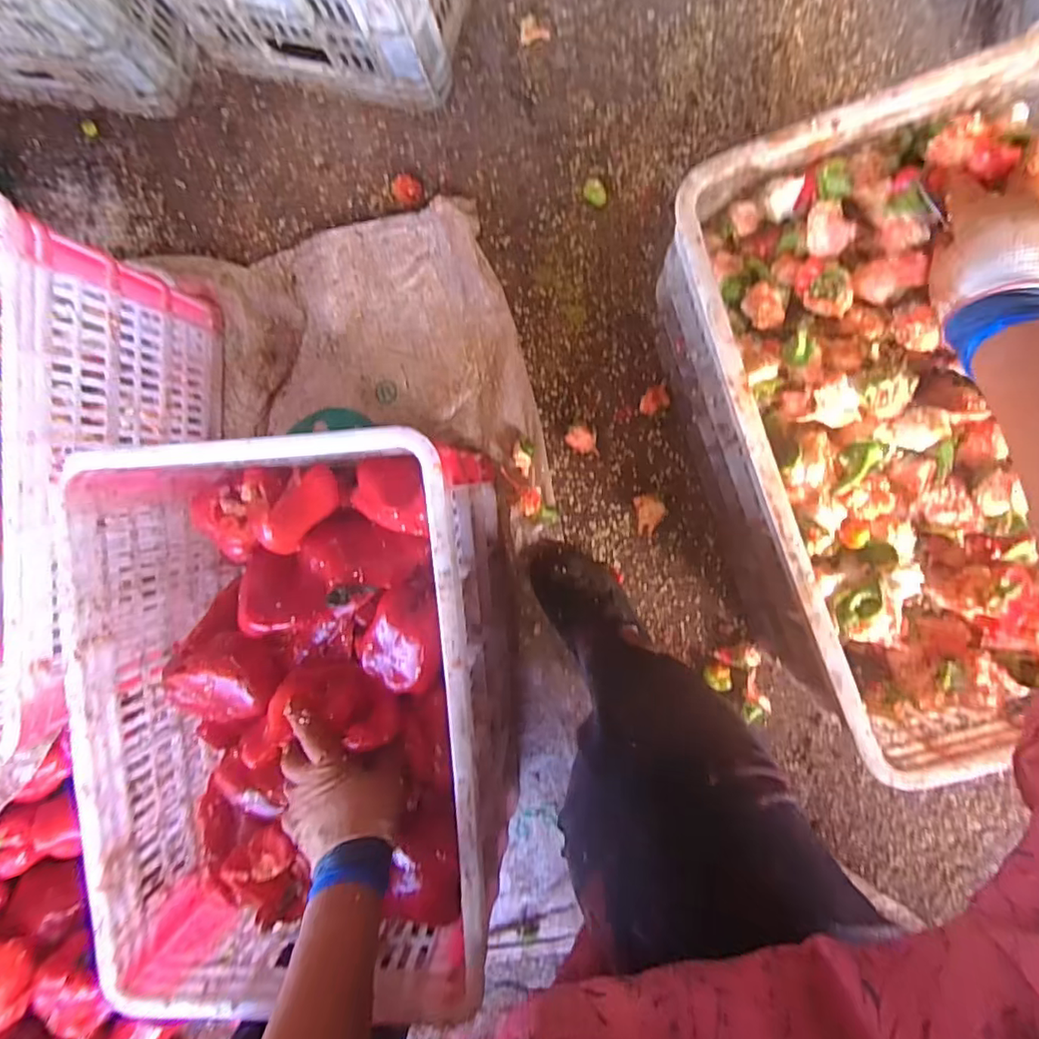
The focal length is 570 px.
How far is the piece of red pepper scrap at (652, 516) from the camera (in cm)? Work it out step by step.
Edges: (649, 494), (649, 537)
Real size ~ 5.5 cm
Size in the image = 537 - 494 = 43 px
Distance = focal length * real size / size in the image = 570 * 5.5 / 43 = 72.9 cm
